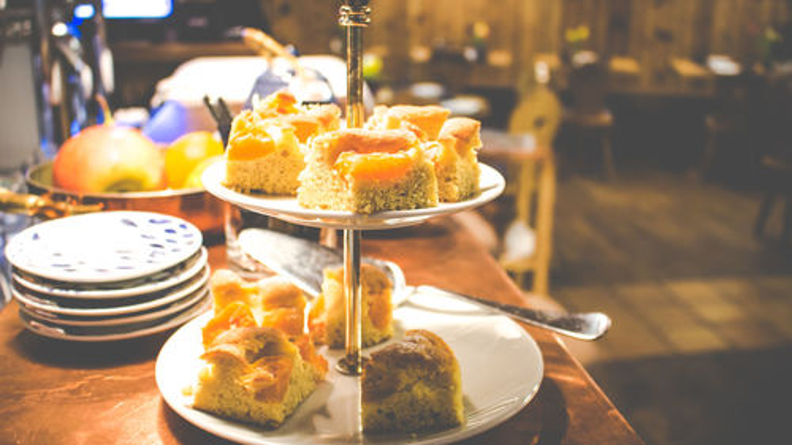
Query: Measure the upper tier plate at pixel column 344, row 219 for me, longest side.
A) 3.8 inches
B) 6.6 inches
Result: B) 6.6 inches
Query: What's the overall length of the cake slice at pixel column 368, row 173?
A) 1.7 inches
B) 5.7 inches
C) 0.9 inches
D) 3.1 inches
Result: D) 3.1 inches
Query: What's the span of the red apple at pixel column 110, row 162 along its longest direction?
A) 10.7 inches
B) 6.3 inches
C) 3.7 inches
D) 18.2 inches
Result: C) 3.7 inches
Query: longest dimension the cake server at pixel column 322, row 257
A) 24.0 inches
B) 11.5 inches
Result: B) 11.5 inches
Query: The white ceramic plate at pixel column 336, row 398 length?
A) 9.5 inches
B) 19.5 inches
C) 4.6 inches
D) 39.9 inches
Result: A) 9.5 inches
